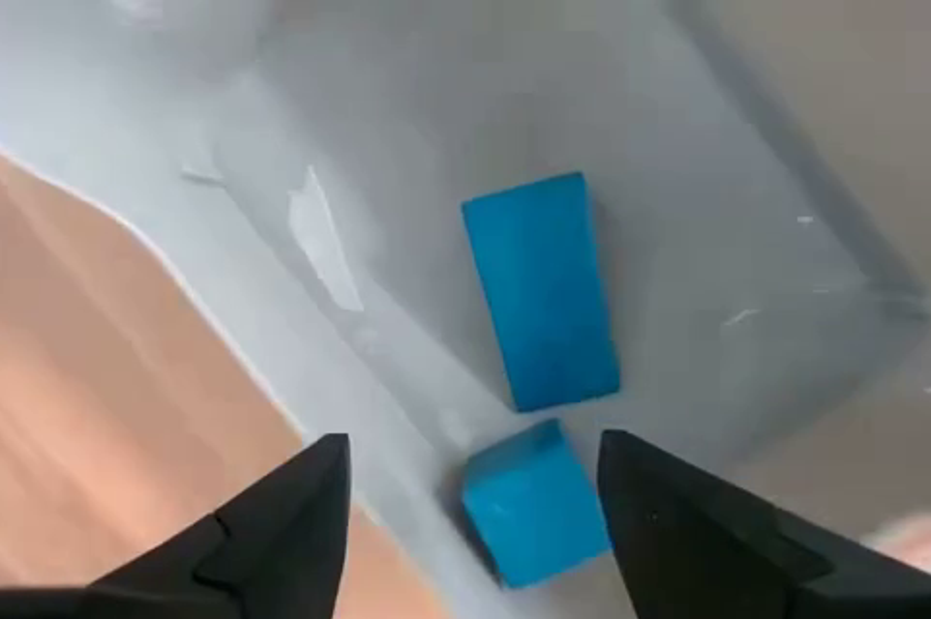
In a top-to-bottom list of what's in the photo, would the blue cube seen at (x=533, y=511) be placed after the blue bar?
yes

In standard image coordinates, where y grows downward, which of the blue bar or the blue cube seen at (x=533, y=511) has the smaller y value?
the blue bar

